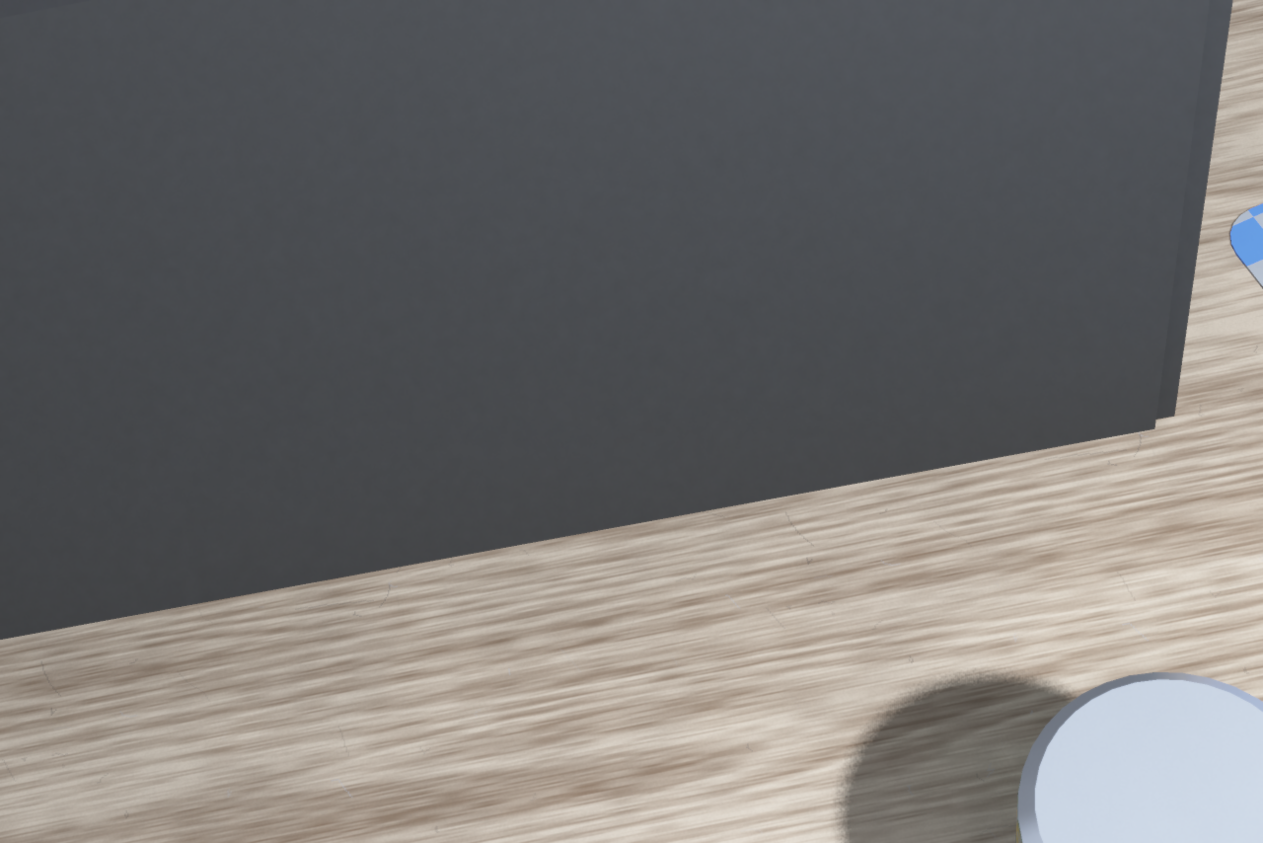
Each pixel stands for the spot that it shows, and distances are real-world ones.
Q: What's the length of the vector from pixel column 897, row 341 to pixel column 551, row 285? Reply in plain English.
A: 11.1 centimetres or so.
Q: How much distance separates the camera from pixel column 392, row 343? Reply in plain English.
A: It's roughly 59.8 centimetres from the lens.
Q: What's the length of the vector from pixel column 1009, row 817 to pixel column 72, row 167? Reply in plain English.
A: Looks like 32.3 centimetres.
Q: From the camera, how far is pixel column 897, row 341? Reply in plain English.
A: It's 62.9 centimetres away.
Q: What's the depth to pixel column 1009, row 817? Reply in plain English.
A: About 62.3 centimetres from the camera.
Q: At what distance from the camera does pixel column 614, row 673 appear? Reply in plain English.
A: I'd estimate 66.7 centimetres.
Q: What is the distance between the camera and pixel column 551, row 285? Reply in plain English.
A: Roughly 58.6 centimetres from the viewpoint.
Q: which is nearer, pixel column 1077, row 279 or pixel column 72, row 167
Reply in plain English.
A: It's pixel column 72, row 167.
